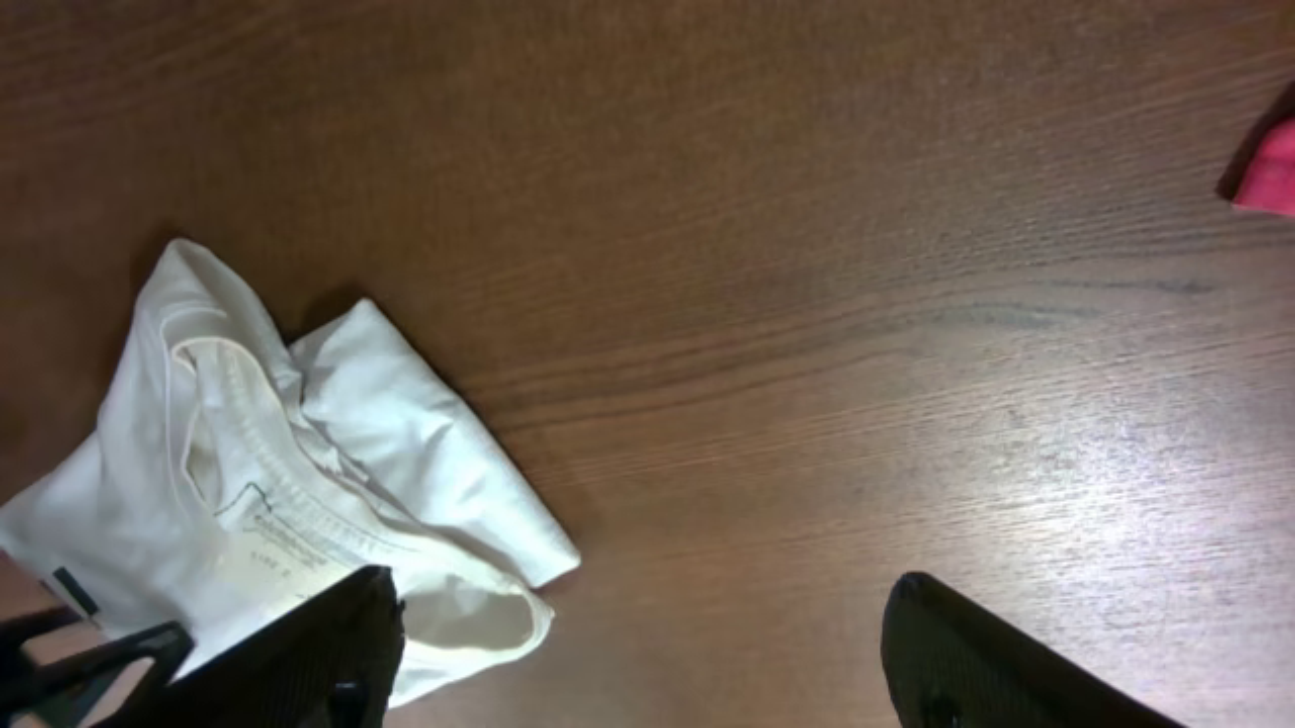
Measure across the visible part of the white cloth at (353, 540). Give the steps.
True size ≈ 20.5 cm
Edge pixels: (112, 388), (527, 651)
Apparent size = √((527 − 112)² + (651 − 388)²) = 491 px
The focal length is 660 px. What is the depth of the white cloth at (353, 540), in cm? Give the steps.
Distance from the camera = focal length × true size ÷ apparent size = 660 × 20.5 ÷ 491 = 27.6 cm
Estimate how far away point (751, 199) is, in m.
0.23
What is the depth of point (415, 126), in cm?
24.1
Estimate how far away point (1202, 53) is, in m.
0.20
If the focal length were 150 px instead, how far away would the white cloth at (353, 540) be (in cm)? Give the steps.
Distance from the camera = focal length × true size ÷ apparent size = 150 × 20.5 ÷ 491 = 6.3 cm
